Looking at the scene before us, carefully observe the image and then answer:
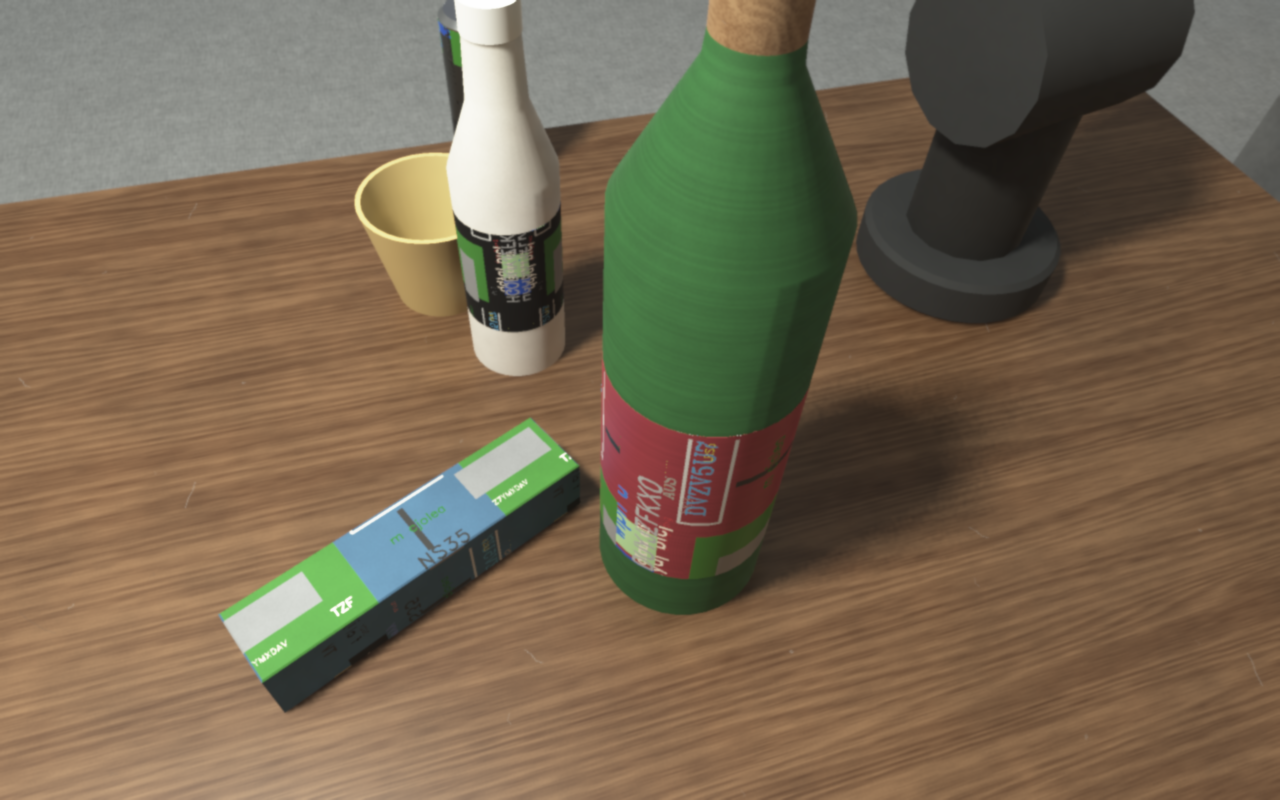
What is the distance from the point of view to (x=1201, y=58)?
7.540ft

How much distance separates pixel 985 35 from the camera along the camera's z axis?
0.475 meters

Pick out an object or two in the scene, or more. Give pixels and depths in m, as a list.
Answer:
- box [401,563]: 0.422 m

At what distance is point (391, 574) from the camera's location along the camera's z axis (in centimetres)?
41.8

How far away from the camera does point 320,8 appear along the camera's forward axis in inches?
89.03

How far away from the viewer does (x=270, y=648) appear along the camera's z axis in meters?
0.392

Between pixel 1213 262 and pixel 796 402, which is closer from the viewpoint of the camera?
pixel 796 402

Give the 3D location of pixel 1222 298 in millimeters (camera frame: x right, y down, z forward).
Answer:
(423, -74, 629)

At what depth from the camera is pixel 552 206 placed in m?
0.469

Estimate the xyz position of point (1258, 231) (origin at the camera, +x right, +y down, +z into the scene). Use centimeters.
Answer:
(48.5, -13.2, 68.0)

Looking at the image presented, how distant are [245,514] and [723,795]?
29.4cm

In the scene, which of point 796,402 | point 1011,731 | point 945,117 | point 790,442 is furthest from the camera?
point 945,117

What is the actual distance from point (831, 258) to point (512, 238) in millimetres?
230

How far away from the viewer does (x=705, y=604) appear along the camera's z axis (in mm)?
448

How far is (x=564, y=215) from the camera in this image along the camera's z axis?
65.6cm

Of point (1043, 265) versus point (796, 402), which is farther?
point (1043, 265)

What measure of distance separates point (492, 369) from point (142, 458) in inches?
8.16

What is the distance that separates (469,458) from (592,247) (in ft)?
0.753
